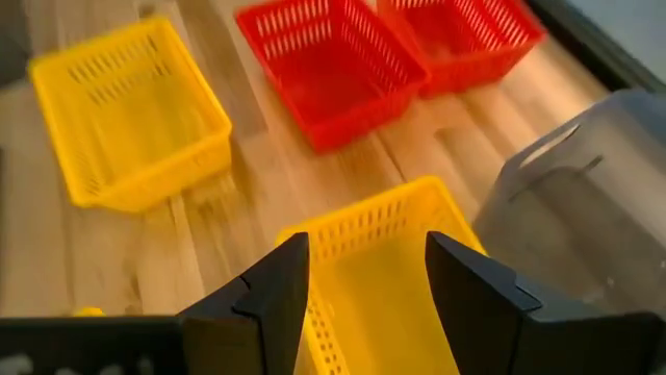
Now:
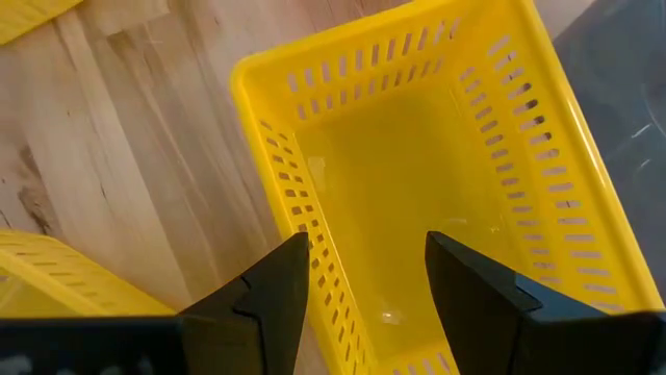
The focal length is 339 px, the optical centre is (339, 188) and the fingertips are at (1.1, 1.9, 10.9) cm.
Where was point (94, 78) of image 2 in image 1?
[185, 234]
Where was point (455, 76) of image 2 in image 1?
[414, 227]
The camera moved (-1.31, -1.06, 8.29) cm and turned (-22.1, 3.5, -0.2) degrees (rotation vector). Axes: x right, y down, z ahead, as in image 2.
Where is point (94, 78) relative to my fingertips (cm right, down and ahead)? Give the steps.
Same point in image 1: (185, 234)
Lens distortion: small
With the camera's turn undone = (185, 234) rotated by (22.1, -3.5, 0.2) degrees = (155, 100)
Shift in x = 155 − 94 = 61 px
Pixels from centre = 155 − 339 = -184 px
Depth = (focal length × move right − pixels from centre × move ahead) ÷ shift = (339 × (-1.31) − (-184) × 8.29) ÷ 61 = (-444.09 − (-1525.36)) ÷ 61 = 1081.27 ÷ 61 = 17.7 cm
Right of the camera ≈ -13.0 cm
Down from the camera ≈ -5.8 cm
Offset = (right, down, depth) − fingertips = (-13.0, -5.8, 17.7) − (1.1, 1.9, 10.9) = (-14.1, -7.7, 6.8) cm
Between the fingers? no
